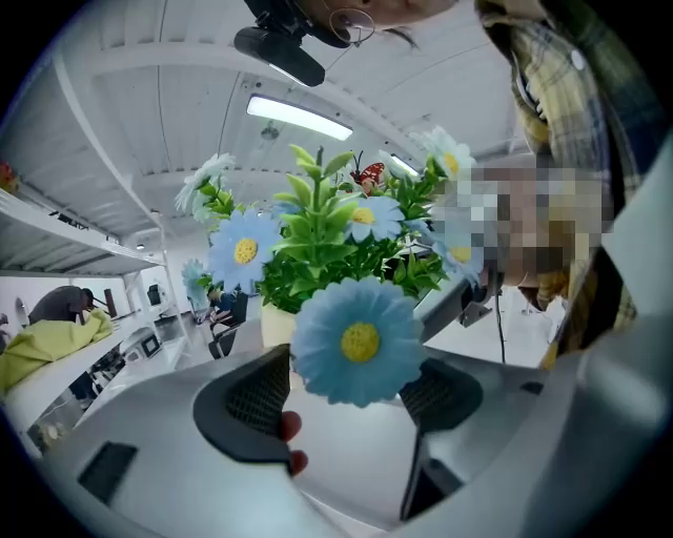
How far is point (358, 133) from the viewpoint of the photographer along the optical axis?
2.321m

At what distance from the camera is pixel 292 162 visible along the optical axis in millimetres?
2994

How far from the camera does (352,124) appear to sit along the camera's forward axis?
81.30 inches

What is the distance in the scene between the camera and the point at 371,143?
102.86 inches
